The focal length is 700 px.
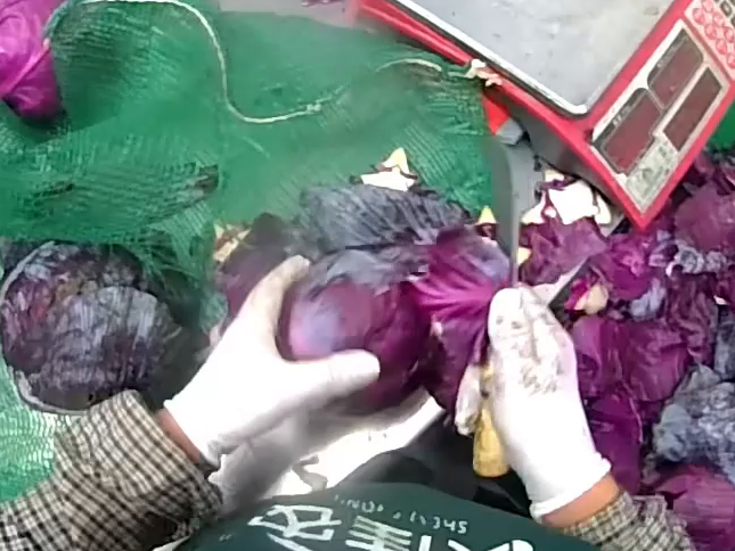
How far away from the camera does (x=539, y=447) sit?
373 mm

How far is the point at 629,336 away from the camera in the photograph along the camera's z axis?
0.557 metres

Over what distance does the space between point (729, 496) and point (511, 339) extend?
35.8 centimetres

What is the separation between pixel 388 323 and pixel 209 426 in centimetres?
12.5

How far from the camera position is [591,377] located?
56.7 centimetres

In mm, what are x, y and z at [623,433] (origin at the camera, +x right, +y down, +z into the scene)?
(220, 143, 567)

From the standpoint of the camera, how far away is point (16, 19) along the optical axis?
1.733 ft

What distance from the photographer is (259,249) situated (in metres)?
0.517

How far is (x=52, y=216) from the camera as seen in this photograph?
435 millimetres

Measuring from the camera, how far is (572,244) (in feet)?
1.746

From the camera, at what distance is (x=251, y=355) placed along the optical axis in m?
0.412

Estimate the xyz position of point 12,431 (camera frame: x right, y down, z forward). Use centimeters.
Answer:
(-28.5, 14.1, 51.5)

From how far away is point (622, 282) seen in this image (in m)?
0.553

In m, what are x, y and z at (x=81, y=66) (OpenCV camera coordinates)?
(-0.236, -0.167, 0.522)

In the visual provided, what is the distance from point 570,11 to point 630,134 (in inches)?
4.21
